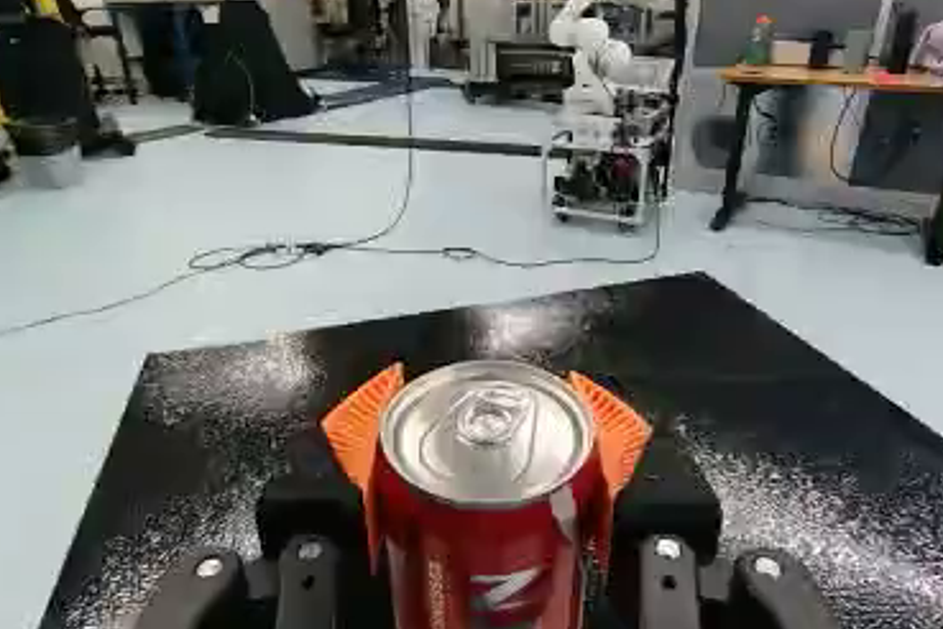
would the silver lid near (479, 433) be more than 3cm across yes
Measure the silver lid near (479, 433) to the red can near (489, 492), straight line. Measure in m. About 0.018m apart.
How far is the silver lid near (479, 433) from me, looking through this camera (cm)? About 15.3cm from the camera.
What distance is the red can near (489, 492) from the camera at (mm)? I'd estimate 138mm.
